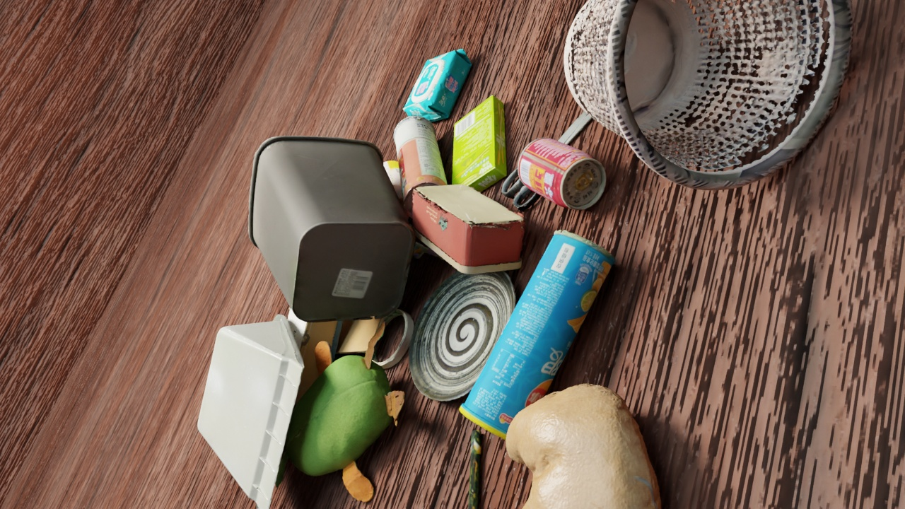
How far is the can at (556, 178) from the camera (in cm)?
75.2
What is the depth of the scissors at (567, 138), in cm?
83.4
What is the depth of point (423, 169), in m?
0.956
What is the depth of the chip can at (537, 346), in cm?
65.9
